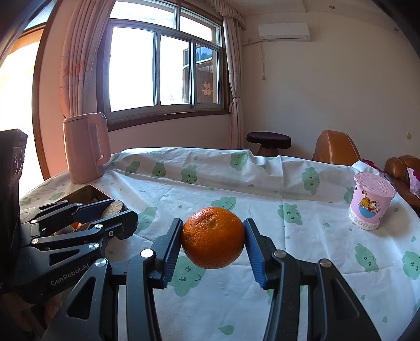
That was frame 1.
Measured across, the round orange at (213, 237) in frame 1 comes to 4.3 cm.
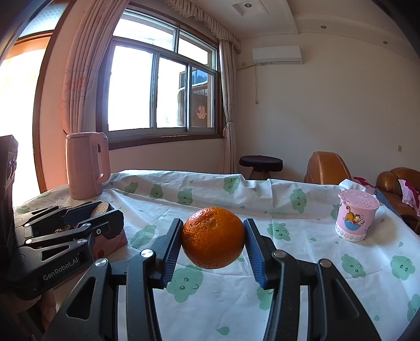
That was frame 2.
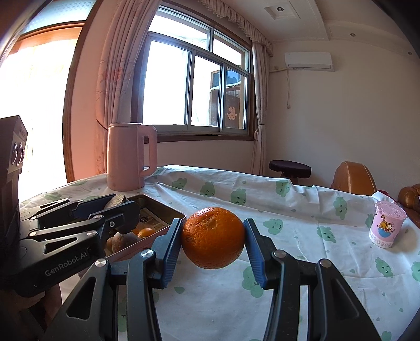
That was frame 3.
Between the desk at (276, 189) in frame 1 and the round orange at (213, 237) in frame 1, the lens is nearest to the round orange.
